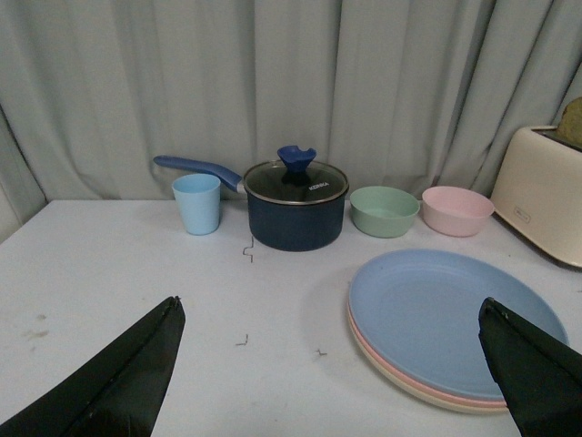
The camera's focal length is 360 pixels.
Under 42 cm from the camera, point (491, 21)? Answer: no
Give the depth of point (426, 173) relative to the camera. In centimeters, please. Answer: Depth: 68.4 cm.
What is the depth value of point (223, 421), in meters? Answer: I'd estimate 0.333 m.
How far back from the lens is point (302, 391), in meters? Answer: Approximately 0.360 m.
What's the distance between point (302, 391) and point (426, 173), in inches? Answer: 19.0 in or so.
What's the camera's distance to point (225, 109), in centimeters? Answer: It's roughly 58.5 cm from the lens.
